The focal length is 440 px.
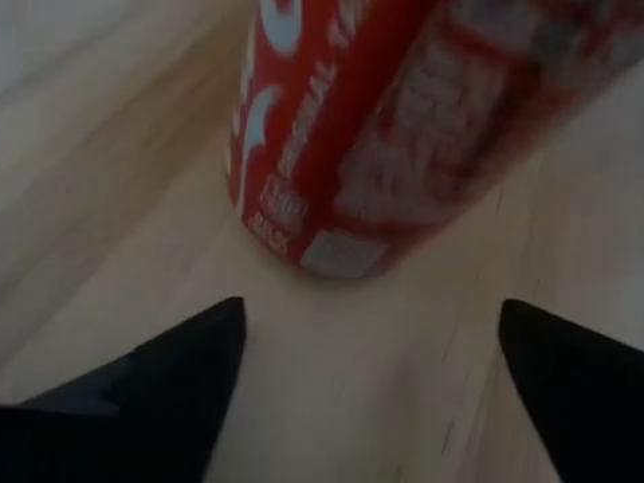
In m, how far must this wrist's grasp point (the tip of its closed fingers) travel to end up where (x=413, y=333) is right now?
0.02

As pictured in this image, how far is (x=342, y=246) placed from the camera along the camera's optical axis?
105 mm

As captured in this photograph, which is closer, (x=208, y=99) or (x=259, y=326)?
(x=259, y=326)

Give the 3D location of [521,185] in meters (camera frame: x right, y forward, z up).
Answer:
(0.078, 0.167, 0.022)

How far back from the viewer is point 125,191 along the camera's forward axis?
0.385 feet

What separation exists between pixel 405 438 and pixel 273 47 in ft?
0.32

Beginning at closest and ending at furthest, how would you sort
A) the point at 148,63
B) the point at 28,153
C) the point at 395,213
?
the point at 395,213
the point at 28,153
the point at 148,63

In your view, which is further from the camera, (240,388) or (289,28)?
(240,388)

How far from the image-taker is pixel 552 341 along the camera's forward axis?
8.3 centimetres

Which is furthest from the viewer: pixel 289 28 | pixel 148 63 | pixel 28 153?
pixel 148 63

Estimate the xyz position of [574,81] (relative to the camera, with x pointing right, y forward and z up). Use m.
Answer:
(0.038, 0.064, 0.024)

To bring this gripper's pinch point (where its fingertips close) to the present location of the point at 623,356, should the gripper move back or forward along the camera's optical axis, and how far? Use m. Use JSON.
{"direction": "back", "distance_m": 0.037}

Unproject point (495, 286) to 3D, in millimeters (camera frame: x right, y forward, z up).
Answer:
(57, 141, -15)

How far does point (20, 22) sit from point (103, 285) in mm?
88

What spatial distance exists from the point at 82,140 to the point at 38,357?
0.06m

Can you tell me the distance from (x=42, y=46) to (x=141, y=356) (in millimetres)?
108

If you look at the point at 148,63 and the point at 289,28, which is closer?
the point at 289,28

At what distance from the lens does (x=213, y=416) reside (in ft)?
0.28

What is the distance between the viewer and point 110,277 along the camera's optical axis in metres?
0.11

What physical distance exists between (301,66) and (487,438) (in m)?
0.11

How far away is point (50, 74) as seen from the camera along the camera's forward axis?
0.414 feet

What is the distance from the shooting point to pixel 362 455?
4.14 inches

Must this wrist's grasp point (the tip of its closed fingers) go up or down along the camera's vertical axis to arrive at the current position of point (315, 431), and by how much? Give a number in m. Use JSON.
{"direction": "down", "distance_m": 0.026}

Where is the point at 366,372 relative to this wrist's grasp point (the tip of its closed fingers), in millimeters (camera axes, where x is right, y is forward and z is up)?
(-2, 6, -15)

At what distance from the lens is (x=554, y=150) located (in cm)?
18.4

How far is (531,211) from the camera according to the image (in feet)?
0.53

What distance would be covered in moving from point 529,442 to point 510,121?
0.10m
